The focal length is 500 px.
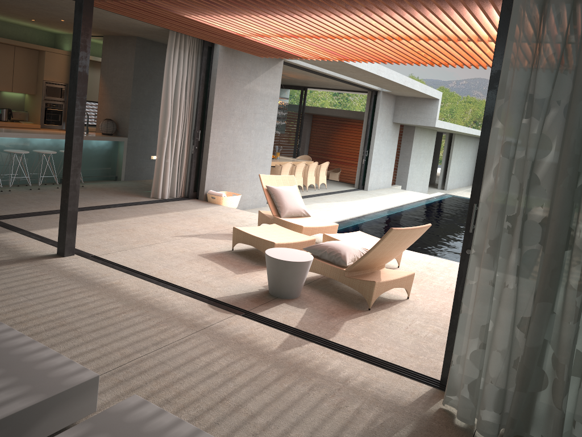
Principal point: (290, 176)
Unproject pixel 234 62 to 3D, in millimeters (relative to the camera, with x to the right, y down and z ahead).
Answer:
(-1069, -2153, 9497)

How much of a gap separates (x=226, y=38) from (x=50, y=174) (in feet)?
14.0

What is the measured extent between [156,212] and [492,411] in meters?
6.04

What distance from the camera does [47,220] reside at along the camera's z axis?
6.57m

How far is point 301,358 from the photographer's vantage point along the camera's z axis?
141 inches

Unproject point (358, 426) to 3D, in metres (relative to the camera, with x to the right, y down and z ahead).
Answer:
(0.38, 1.41, 2.84)

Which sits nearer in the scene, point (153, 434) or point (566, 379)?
point (153, 434)

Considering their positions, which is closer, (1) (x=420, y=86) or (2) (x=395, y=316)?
(2) (x=395, y=316)

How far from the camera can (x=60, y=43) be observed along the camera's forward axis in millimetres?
11351

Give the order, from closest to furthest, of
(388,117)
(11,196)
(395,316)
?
(395,316)
(11,196)
(388,117)

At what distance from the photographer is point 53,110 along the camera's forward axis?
11.1 meters

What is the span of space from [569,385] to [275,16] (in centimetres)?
434

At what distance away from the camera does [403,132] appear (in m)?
20.1

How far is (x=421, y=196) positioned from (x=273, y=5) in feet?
42.6

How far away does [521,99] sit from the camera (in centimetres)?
278

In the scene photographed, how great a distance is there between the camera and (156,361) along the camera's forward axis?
10.8 ft

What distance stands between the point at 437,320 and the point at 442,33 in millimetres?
2916

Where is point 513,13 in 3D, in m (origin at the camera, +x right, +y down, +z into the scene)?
(1.27, -0.93, 2.87)

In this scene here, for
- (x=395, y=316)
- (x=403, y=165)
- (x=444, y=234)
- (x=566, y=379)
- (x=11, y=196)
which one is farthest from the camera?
(x=403, y=165)

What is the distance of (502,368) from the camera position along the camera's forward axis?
282 centimetres

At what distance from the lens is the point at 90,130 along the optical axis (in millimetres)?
11927

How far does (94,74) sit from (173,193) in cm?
475

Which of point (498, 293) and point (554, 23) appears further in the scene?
point (498, 293)
